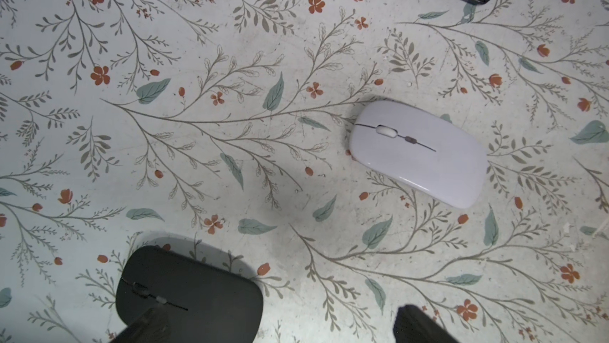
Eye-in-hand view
Vertical direction only, in the image: which way is the black mouse at [211, 300] from the white mouse at [404, 142], up or down? Answer: Down.
Considering only horizontal position, should the black mouse at [211, 300] be moved right or left to be centred in the frame? Answer: Right.
Hey, quick question: would the white mouse at [404, 142] be too wide for the gripper if the fingers open to 10 cm? (yes/no) Answer: No.
Which way, left or right, should the black mouse at [211, 300] be dragged across the image to reach the white mouse at [404, 142]? Answer: Right.
